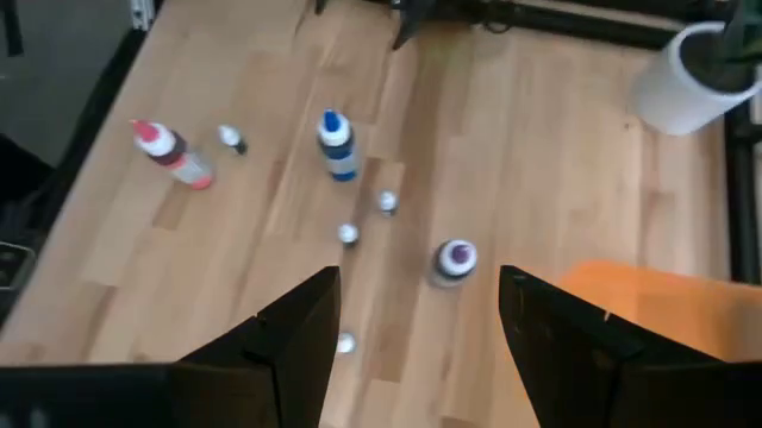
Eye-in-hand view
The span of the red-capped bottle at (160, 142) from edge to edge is 1.2 inches.
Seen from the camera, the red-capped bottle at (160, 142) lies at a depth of 13.4 inches.
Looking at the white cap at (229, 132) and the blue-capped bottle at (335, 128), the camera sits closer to the blue-capped bottle.
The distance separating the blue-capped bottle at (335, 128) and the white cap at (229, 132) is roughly 5.3 inches.
